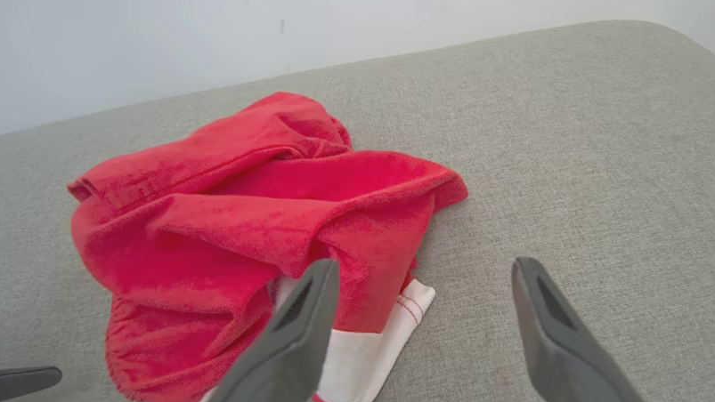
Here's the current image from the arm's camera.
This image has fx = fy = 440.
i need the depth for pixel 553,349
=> It's 0.077 metres away.
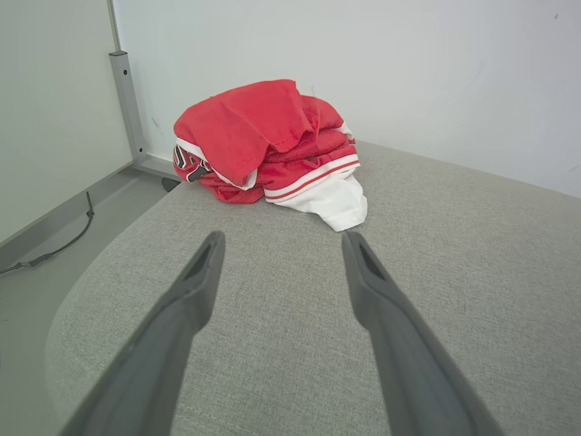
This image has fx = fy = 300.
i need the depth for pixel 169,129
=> It's 0.858 metres away.
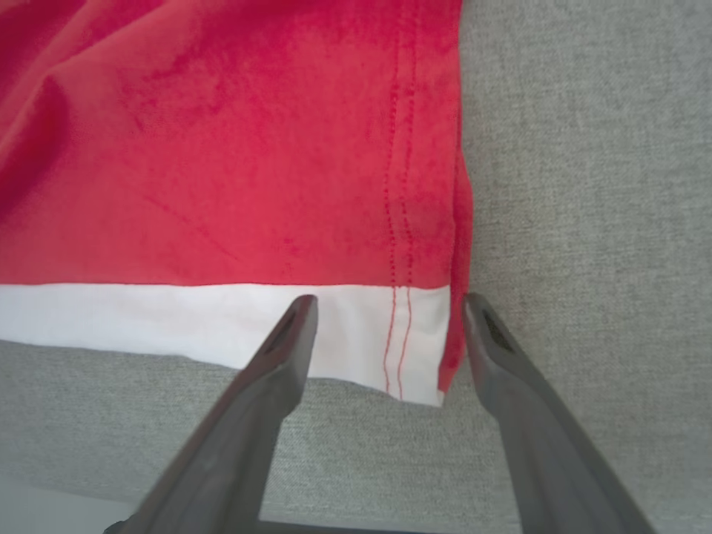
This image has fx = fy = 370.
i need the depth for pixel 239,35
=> It's 0.109 metres away.
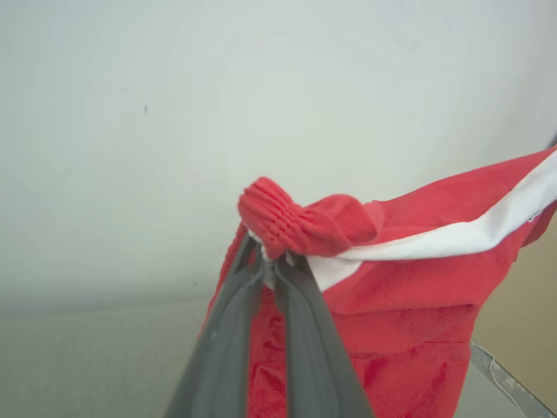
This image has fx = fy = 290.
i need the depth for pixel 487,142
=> It's 0.806 metres away.
